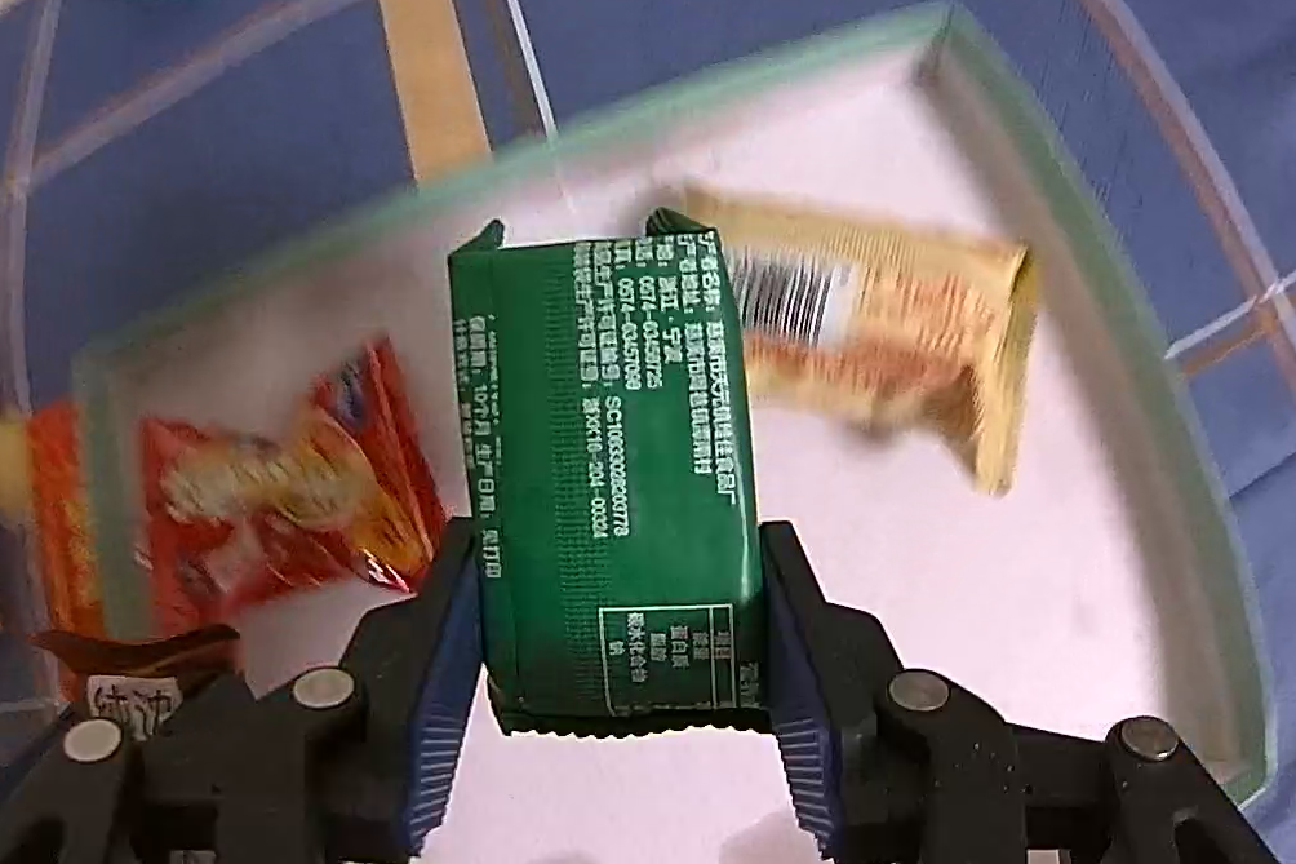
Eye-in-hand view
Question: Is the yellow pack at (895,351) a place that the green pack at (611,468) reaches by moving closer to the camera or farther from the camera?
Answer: farther

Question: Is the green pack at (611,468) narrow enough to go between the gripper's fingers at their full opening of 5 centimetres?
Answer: Yes

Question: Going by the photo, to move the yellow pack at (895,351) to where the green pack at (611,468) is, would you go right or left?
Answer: left

